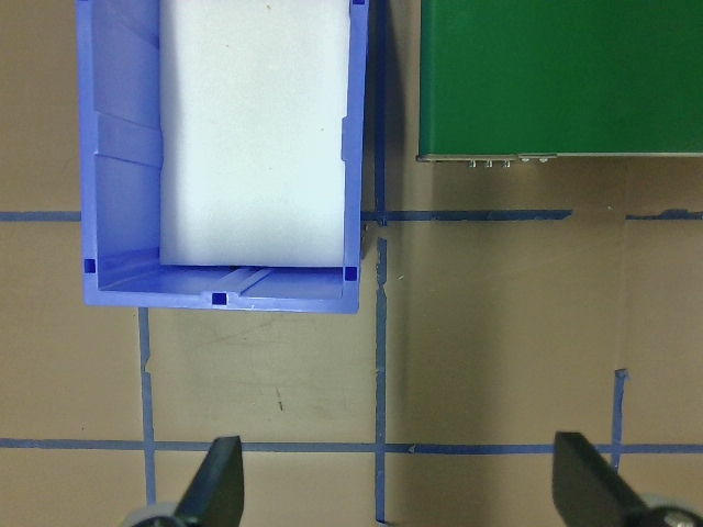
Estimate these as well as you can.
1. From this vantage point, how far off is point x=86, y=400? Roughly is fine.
53 centimeters
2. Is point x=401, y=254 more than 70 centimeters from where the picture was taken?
no
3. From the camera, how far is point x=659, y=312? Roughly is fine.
49 centimeters
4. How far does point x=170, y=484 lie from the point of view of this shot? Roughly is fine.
54 centimeters
